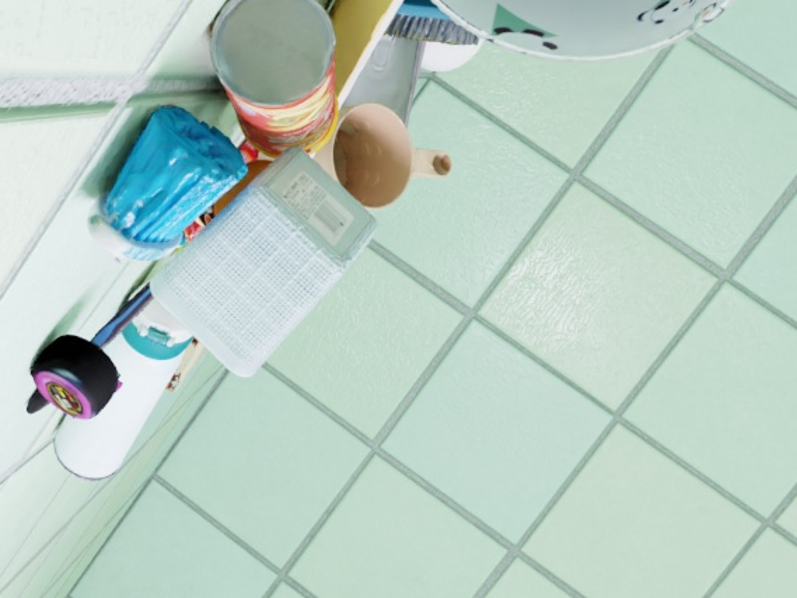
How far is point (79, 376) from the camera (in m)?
0.849
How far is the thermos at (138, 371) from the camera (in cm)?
110.2
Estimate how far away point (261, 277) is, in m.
0.773
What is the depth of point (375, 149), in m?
1.010
